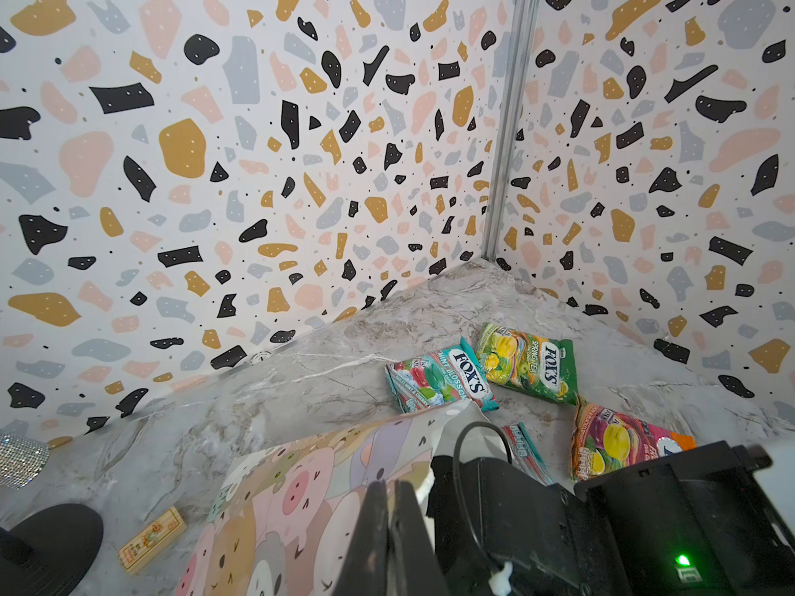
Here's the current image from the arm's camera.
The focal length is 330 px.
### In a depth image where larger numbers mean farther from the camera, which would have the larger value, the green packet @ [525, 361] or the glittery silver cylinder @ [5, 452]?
The green packet

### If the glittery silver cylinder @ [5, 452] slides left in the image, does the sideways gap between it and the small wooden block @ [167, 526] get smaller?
No

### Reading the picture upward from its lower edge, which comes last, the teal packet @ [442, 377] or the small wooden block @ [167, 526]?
The teal packet

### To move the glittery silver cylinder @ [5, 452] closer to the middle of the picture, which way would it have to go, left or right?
Right

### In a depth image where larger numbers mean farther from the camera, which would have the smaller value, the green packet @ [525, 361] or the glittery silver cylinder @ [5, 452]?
The glittery silver cylinder

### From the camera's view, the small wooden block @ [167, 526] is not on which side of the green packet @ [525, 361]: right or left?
Right

